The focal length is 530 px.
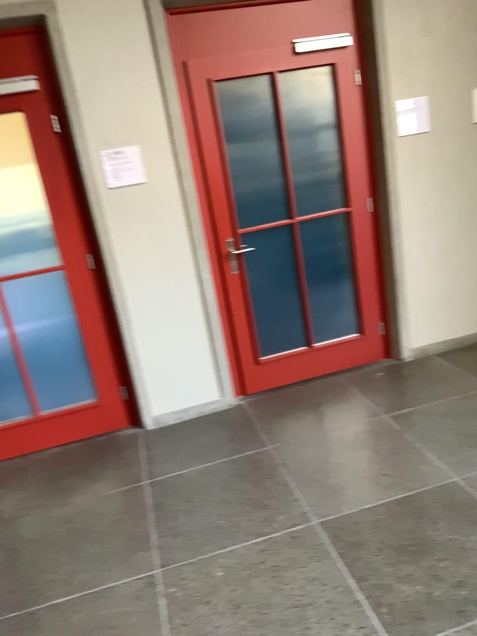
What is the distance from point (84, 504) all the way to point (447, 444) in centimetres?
186

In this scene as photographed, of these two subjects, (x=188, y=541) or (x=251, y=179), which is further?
(x=251, y=179)

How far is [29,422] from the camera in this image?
3.31 metres

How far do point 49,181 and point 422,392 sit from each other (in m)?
2.53

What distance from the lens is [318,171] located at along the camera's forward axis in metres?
3.52

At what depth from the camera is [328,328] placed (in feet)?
12.0

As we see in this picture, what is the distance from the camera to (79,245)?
3121 millimetres

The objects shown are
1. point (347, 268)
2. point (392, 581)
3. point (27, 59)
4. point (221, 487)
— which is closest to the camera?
point (392, 581)

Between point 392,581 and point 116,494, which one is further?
point 116,494

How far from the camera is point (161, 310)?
3264 millimetres

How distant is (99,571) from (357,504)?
1142 mm

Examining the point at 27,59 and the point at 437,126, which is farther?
the point at 437,126

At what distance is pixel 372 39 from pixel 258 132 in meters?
0.87

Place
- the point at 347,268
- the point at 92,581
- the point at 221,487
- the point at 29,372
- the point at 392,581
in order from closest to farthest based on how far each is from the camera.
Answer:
the point at 392,581
the point at 92,581
the point at 221,487
the point at 29,372
the point at 347,268

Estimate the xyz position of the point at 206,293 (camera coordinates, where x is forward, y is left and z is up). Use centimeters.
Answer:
(331, 21, 14)

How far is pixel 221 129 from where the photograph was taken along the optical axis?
3.15m

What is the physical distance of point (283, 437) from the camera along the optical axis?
9.88ft

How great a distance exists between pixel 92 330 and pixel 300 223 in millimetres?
1486

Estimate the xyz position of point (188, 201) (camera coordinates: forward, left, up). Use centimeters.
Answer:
(315, 30, 68)

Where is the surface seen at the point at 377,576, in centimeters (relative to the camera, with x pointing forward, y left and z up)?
(196, -51, -96)

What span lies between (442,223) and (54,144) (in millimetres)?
2522

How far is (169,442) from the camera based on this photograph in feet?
10.4

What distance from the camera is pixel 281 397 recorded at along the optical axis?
11.5ft
